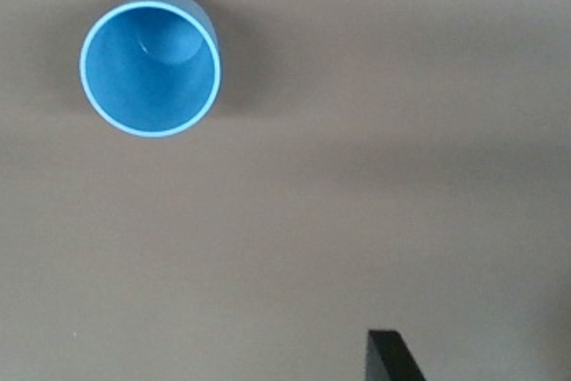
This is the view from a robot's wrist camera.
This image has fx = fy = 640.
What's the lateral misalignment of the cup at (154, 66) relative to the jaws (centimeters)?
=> Left 3.7 centimetres.
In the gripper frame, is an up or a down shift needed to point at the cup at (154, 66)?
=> Up.
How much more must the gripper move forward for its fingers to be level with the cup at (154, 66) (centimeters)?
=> 29.4 centimetres.
